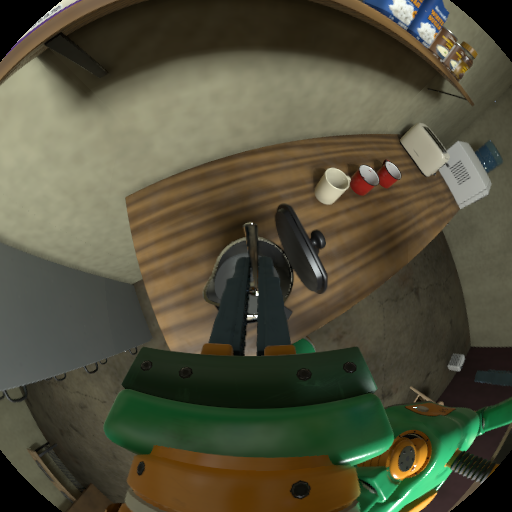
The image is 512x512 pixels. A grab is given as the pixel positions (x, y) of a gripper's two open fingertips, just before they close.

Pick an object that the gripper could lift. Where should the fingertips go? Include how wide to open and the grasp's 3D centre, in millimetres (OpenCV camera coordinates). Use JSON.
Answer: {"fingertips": [[321, 174], [345, 192]], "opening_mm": 90, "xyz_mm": [232, -217, 518]}

